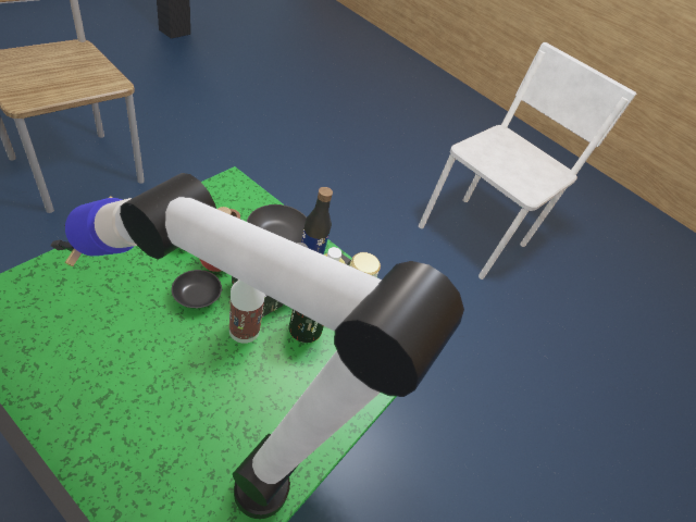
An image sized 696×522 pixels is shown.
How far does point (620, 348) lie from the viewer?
2061 millimetres

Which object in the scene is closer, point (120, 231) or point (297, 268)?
point (297, 268)

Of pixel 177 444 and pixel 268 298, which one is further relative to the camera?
pixel 268 298

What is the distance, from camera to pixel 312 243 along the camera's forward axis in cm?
108.1

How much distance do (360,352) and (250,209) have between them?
0.974 metres

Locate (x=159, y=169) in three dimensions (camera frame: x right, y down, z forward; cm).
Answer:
(-87.8, -42.8, 219.6)

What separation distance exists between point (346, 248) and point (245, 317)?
1222mm

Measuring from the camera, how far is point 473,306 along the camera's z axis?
204.3 centimetres

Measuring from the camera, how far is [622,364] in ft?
6.565

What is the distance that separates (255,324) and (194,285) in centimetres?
20.0

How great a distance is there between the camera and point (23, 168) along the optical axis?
202.3 centimetres

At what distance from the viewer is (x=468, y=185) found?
103.75 inches

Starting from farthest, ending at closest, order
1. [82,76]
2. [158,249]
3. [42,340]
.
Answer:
[82,76], [42,340], [158,249]

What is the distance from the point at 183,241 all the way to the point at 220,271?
634 mm

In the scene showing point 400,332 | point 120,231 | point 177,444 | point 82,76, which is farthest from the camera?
point 82,76

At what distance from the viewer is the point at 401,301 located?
329 mm

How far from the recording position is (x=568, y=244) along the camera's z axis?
247.4cm

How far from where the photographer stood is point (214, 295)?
3.405 ft

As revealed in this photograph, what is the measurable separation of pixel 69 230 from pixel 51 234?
4.789 feet

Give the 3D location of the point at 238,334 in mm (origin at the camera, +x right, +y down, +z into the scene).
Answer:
(-223, 150, 964)

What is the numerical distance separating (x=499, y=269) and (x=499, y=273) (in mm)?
29

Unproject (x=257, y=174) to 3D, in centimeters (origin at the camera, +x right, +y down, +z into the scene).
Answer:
(-44.6, -42.4, 231.7)

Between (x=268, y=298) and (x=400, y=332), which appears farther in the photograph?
(x=268, y=298)
